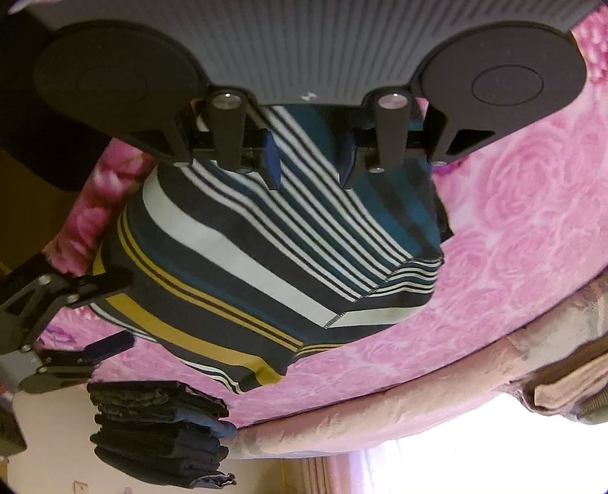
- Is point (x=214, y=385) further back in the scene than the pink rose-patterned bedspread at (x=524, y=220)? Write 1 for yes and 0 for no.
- 1
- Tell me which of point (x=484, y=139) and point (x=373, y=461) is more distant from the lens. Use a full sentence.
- Comparing point (x=484, y=139) with point (x=373, y=461), the object at greater depth is point (x=373, y=461).
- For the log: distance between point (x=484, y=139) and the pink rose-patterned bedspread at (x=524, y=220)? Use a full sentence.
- The estimated distance from the pink rose-patterned bedspread at (x=524, y=220) to point (x=484, y=139) is 27.3 centimeters.
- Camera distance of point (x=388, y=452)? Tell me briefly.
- The depth at point (x=388, y=452) is 171.9 centimeters.
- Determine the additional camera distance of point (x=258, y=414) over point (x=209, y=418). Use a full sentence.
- With point (x=209, y=418) set to zero depth, point (x=258, y=414) sits at 20.3 centimeters.
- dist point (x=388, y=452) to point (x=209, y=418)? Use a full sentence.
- The segment joining point (x=388, y=452) and point (x=209, y=418) has a length of 188.0 centimeters.
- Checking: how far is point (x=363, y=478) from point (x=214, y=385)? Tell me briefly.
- The straight-line distance between point (x=363, y=478) and point (x=214, y=385) is 207.1 centimeters.
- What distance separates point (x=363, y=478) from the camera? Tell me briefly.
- Looking through the camera, point (x=363, y=478) is about 168.6 centimeters away.
